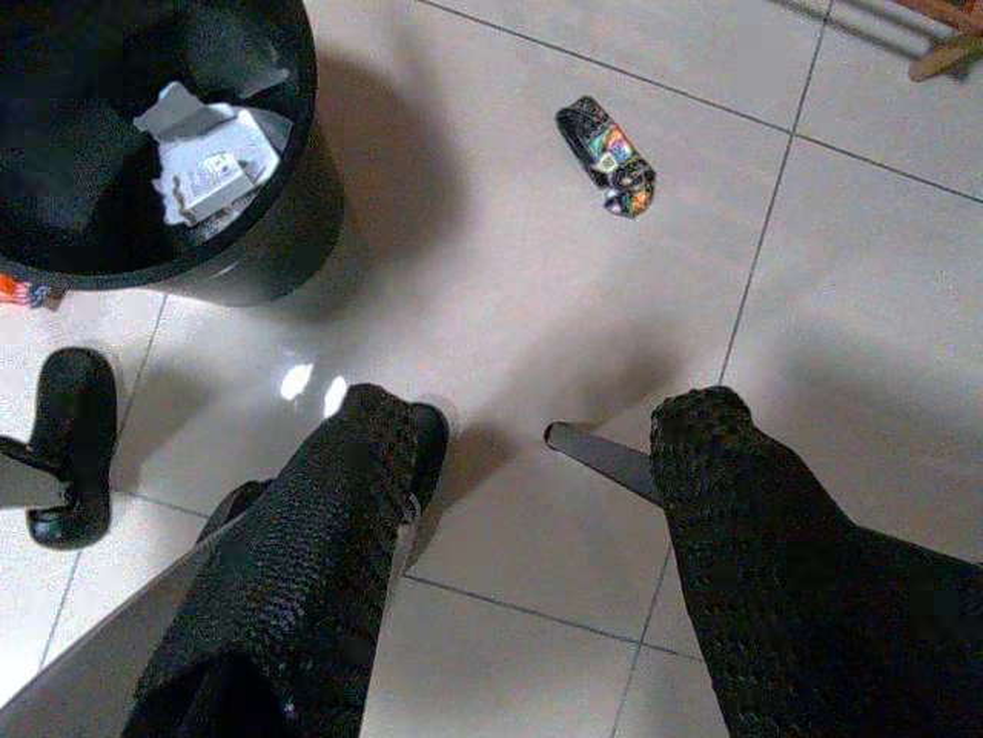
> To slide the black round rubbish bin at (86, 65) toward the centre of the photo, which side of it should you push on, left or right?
left
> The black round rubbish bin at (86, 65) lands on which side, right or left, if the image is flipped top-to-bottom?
left
